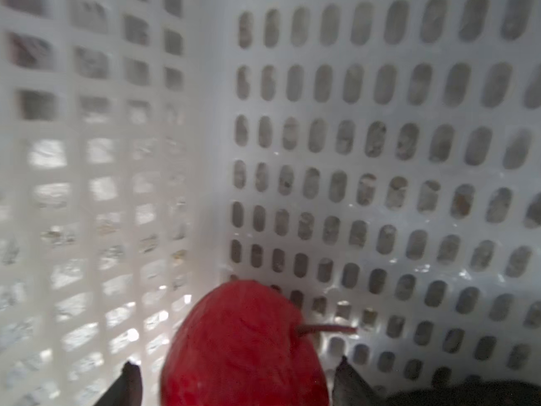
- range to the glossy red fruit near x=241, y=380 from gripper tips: 0.4 in
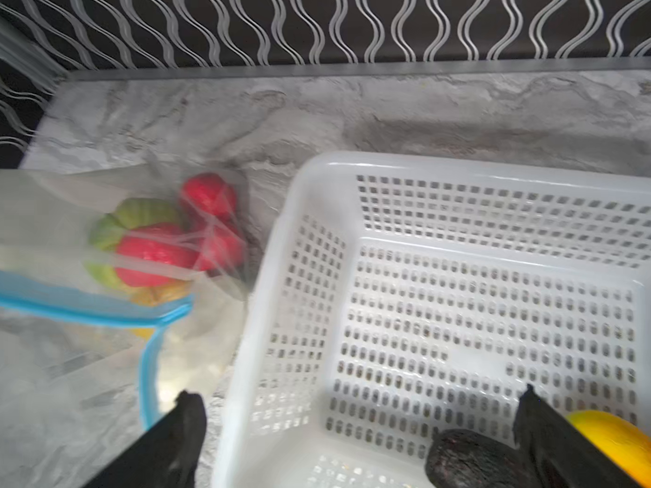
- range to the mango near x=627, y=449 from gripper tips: 9.5 in
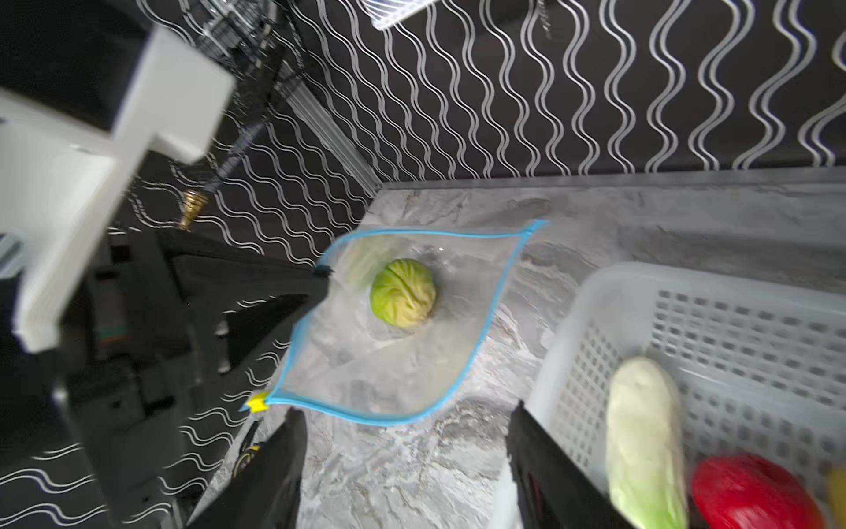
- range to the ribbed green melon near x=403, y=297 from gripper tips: 12.4 in
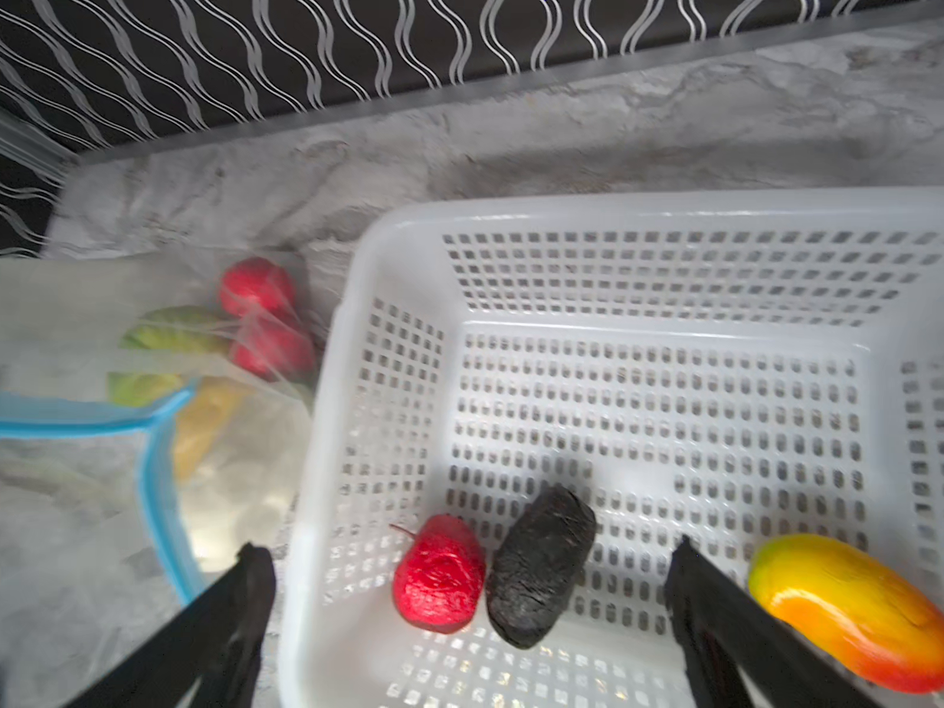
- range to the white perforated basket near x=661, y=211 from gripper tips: 7.0 in
